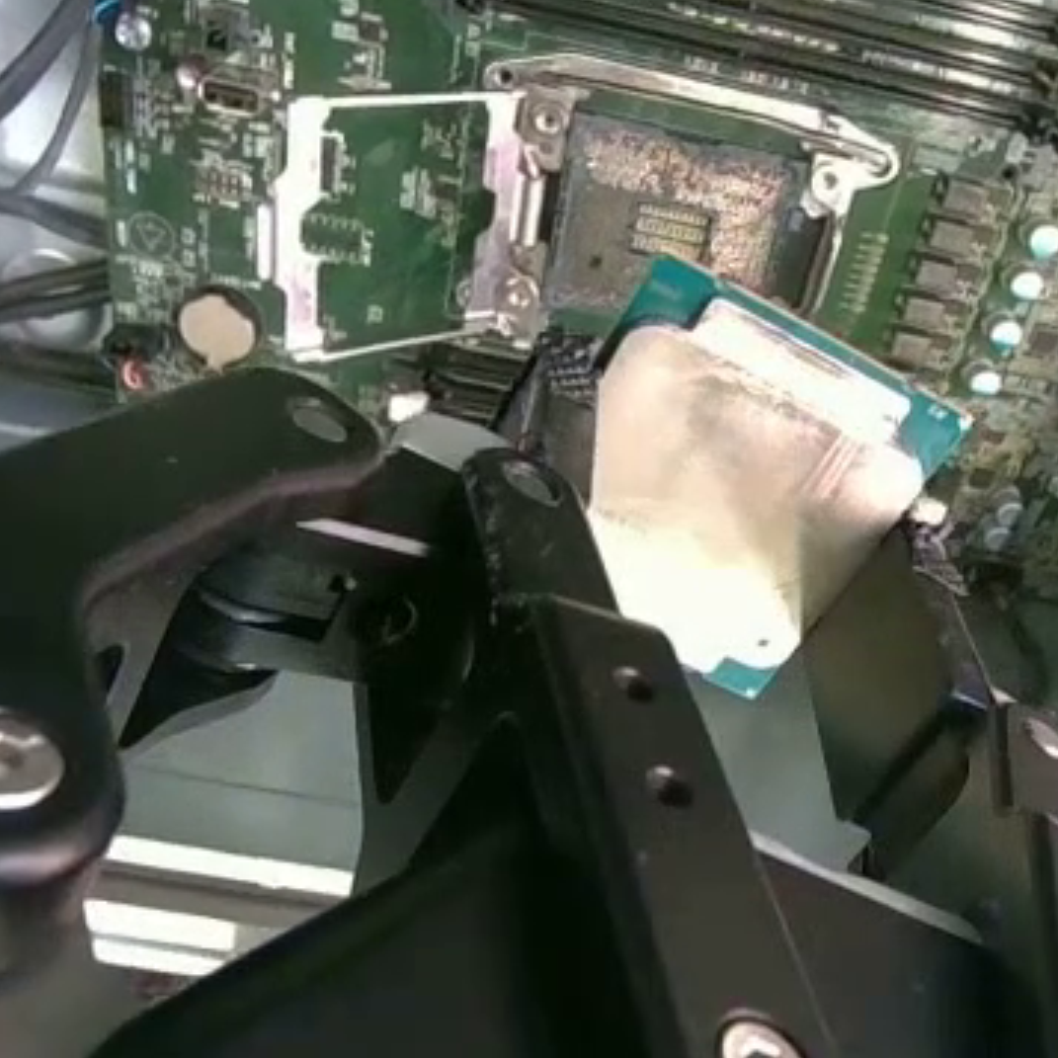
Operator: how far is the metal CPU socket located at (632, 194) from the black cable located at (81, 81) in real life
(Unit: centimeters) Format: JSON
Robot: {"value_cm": 14.1}
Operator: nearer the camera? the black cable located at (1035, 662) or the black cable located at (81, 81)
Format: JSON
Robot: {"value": "black cable located at (81, 81)"}
